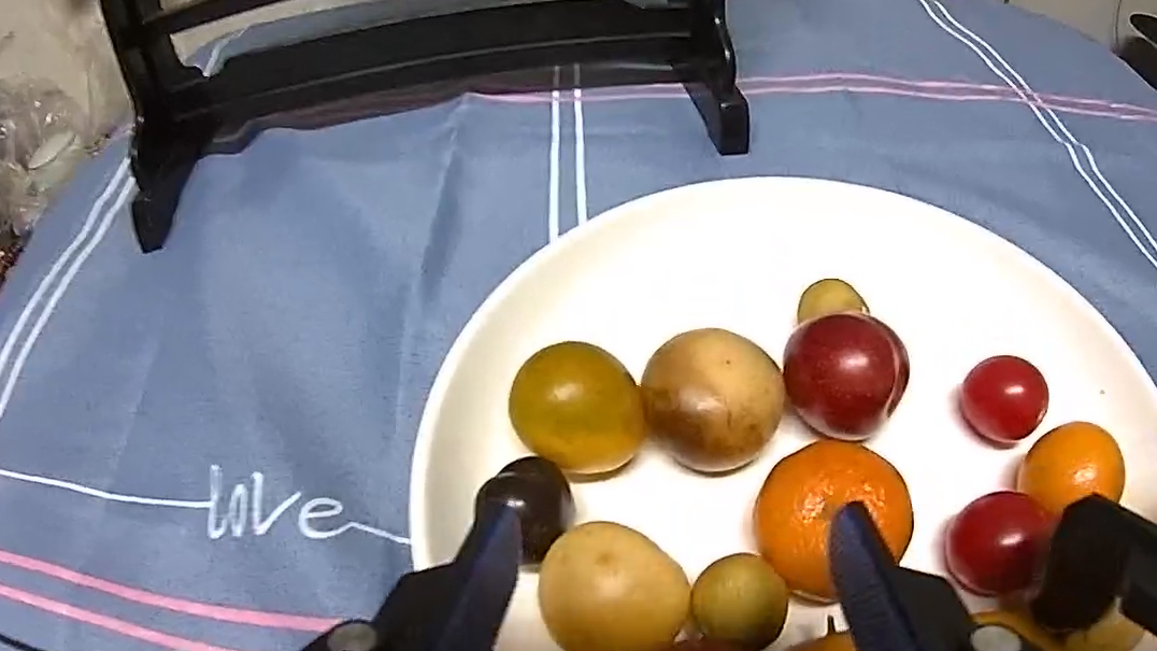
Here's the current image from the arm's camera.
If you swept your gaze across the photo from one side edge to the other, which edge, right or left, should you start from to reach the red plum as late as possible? left
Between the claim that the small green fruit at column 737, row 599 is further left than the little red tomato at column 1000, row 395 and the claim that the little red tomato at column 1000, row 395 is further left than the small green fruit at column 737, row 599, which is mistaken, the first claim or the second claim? the second claim
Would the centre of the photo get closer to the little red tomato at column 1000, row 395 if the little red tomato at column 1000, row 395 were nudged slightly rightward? no
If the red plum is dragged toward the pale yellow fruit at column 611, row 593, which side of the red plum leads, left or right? left
